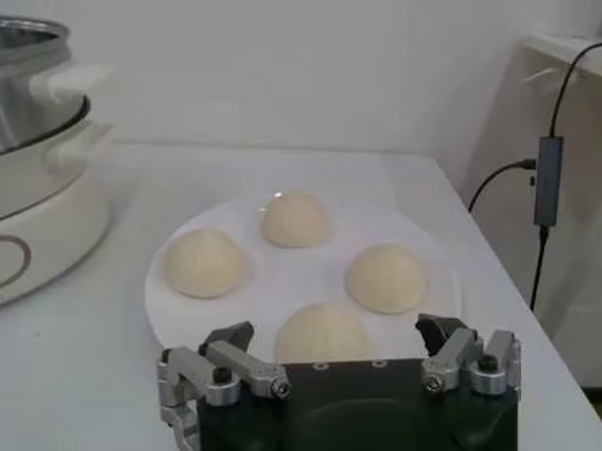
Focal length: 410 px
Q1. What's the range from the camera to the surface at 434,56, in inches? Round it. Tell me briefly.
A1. Roughly 26 inches from the viewpoint.

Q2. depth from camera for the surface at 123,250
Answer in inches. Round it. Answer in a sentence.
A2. I'd estimate 19 inches.

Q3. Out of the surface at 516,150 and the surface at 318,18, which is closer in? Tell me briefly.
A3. The surface at 318,18.

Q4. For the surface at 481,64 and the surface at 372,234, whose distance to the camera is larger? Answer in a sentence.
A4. The surface at 481,64, it's more distant.

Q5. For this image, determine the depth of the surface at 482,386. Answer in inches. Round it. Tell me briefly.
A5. About 6 inches from the camera.

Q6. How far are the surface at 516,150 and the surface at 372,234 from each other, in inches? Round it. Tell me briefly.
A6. About 17 inches.

